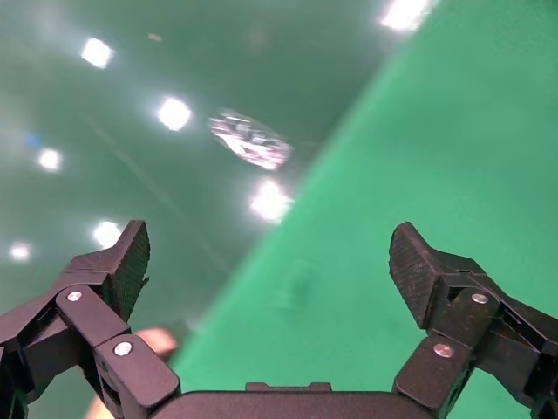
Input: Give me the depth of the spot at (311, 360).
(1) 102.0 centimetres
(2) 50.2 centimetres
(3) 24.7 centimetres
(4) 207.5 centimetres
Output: 3
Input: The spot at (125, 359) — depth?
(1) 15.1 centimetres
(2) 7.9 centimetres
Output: 2
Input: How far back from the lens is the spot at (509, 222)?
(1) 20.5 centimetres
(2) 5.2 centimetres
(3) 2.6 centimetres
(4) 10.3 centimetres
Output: 1
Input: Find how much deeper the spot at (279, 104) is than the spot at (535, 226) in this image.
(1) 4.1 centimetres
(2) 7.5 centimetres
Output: 2
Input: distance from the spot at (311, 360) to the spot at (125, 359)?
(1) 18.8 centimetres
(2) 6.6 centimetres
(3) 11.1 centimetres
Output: 1
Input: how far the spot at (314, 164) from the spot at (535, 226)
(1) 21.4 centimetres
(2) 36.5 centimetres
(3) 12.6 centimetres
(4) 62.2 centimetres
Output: 3
